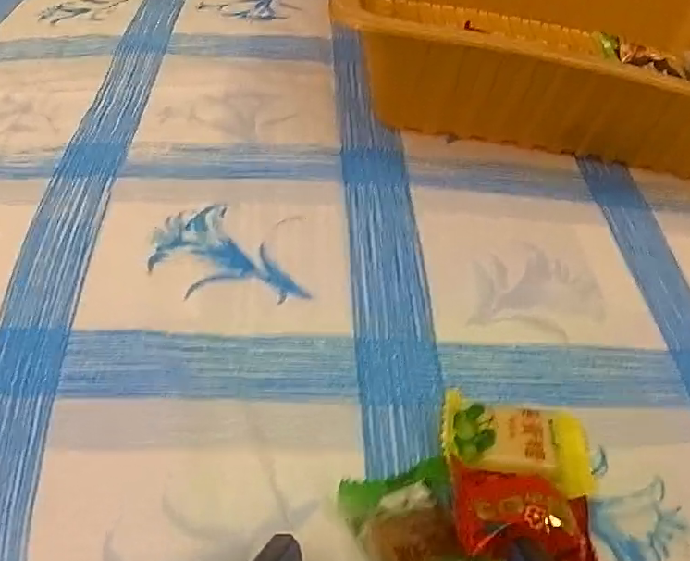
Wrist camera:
Would the surface at x=686, y=221 be farther from the viewpoint than the surface at x=159, y=479? Return JSON.
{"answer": true}
Estimate the real-world distance between the surface at x=495, y=66 and the red candy at x=520, y=515. [millimeters] Return JSON.
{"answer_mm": 191}
Let me know the depth of the yellow candy. [millimeters] Return JSON.
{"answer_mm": 188}
camera to the surface at x=480, y=193 distance pls
[millimeters] Return JSON.
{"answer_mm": 293}
Say the depth of the green candy at x=417, y=538. [millimeters] Return JSON.
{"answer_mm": 159}
